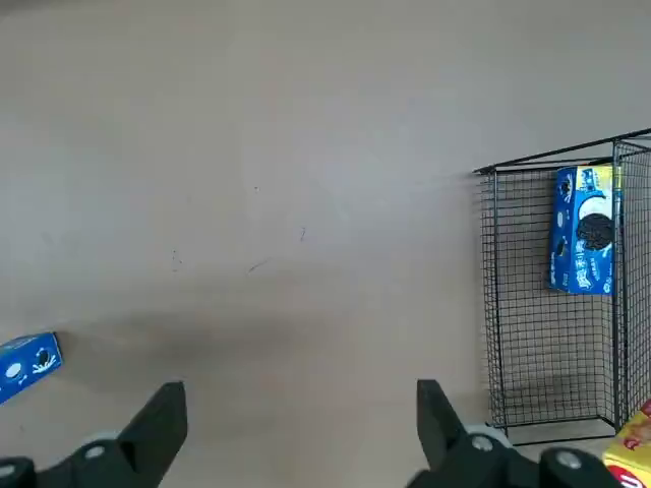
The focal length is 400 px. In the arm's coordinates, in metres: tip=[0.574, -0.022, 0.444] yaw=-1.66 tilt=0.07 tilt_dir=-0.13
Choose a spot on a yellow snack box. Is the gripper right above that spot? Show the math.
Yellow snack box: pixel (627, 456)
Where the gripper would land: (321, 269)
Gap right in the picture ≈ 0.272 m
Gap up in the picture ≈ -0.143 m
Picture right, in the arm's axes = (cos(yaw), sin(yaw)) = (cos(-1.66), sin(-1.66)) = (-0.089, -0.996)
Picture up, in the arm's axes = (-sin(yaw), cos(yaw)) = (0.996, -0.089)
Move = gap right × picture right + gap up × picture up = 0.272 × (-0.089, -0.996) + (-0.143) × (0.996, -0.089) = (-0.167, -0.258) m
Target = tip + move = (0.574, -0.022) + (-0.167, -0.258) = (0.407, -0.280) m
Distance to move = √((-0.167)² + (-0.258)²) = 0.307 m
Lined up (within 0.02 m)? 0.307 ≥ 0.02, so no
